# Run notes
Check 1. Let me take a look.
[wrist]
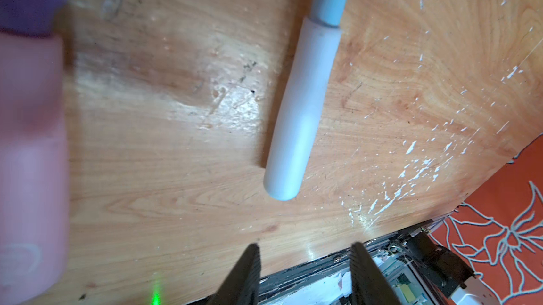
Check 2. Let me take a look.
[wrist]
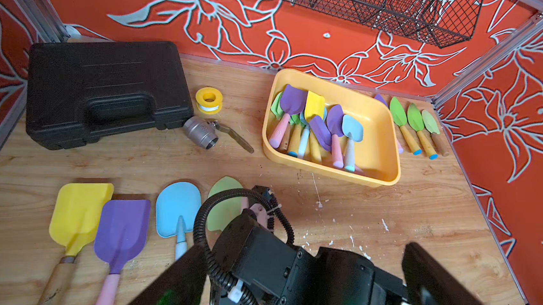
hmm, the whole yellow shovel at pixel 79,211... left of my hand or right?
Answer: left
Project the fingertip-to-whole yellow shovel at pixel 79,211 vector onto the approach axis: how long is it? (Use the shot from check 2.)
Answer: about 188 mm
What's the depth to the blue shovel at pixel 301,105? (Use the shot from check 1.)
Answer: about 107 mm
